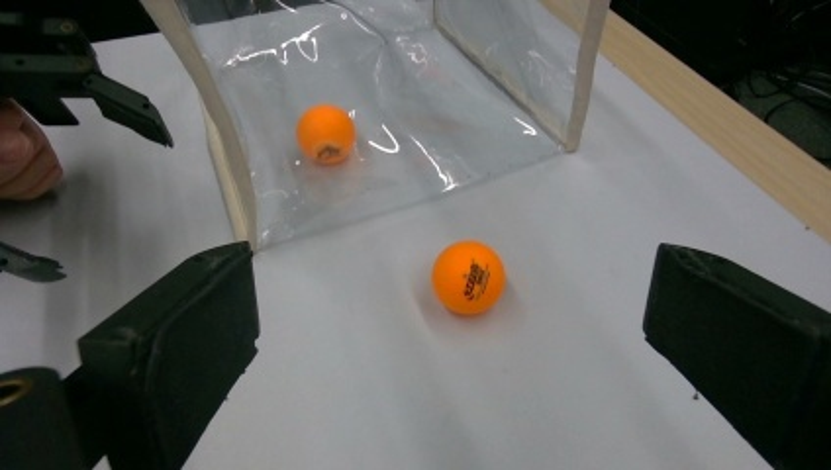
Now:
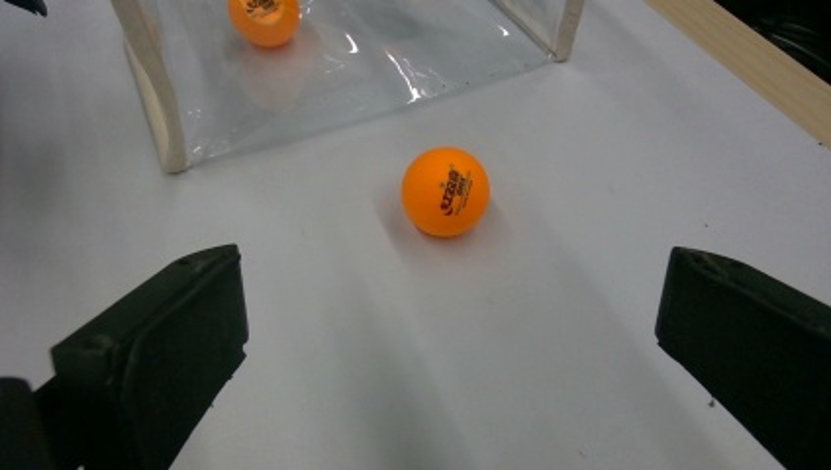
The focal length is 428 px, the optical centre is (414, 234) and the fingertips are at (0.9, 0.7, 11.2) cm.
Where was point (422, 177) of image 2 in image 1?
[448, 267]
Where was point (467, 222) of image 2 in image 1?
[487, 303]
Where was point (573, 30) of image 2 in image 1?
[580, 126]
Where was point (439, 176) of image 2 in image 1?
[463, 268]
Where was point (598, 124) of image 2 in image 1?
[602, 210]
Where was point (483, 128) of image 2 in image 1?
[501, 215]
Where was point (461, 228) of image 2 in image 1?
[482, 308]
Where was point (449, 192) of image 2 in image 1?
[471, 282]
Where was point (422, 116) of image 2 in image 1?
[450, 204]
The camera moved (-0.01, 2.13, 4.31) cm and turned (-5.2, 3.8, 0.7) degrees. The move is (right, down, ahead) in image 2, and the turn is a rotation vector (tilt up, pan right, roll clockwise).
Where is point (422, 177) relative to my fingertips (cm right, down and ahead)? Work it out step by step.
Match in image 1: (448, 267)
Lens distortion: small
With the camera's turn undone = (448, 267) rotated by (5.2, -3.8, -0.7) degrees = (420, 228)
Parallax in y = 228 - 177 = 51 px
Pixels from centre = 228 - 234 = -6 px
Depth = (focal length * move down - pixels from centre * move ahead) / parallax = (428 * 2.13 - (-6) * 4.31) / 51 = (911.64 - (-25.86)) / 51 = 937.5 / 51 = 18.4 cm
Right of the camera = (x - centre x) * depth / focal length = (422 - 414) * 18.4 / 428 = 0.3 cm
Down from the camera = (y - centre y) * depth / focal length = (177 - 234) * 18.4 / 428 = -2.5 cm
Offset = (right, down, depth) - fingertips = (0.3, -2.5, 18.4) - (0.9, 0.7, 11.2) = (-0.6, -3.2, 7.2) cm
Between the fingers? no
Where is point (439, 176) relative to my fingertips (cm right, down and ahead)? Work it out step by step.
Match in image 1: (463, 268)
Lens distortion: small
With the camera's turn undone = (463, 268) rotated by (5.2, -3.8, -0.7) degrees = (434, 229)
Parallax in y = 229 - 176 = 53 px
Pixels from centre = 229 - 234 = -5 px
Depth = (focal length * move down - pixels from centre * move ahead) / parallax = (428 * 2.13 - (-5) * 4.31) / 53 = (911.64 - (-21.55)) / 53 = 933.19 / 53 = 17.6 cm
Right of the camera = (x - centre x) * depth / focal length = (439 - 414) * 17.6 / 428 = 1.0 cm
Down from the camera = (y - centre y) * depth / focal length = (176 - 234) * 17.6 / 428 = -2.4 cm
Offset = (right, down, depth) - fingertips = (1.0, -2.4, 17.6) - (0.9, 0.7, 11.2) = (0.1, -3.1, 6.4) cm
Between the fingers? no
